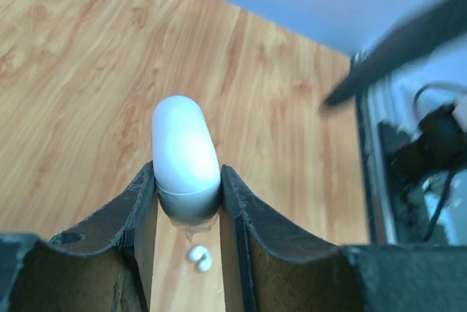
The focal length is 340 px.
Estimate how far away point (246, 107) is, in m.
0.552
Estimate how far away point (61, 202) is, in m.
0.376
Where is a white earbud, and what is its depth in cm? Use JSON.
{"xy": [200, 254], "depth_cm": 38.7}
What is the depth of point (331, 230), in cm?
47.5
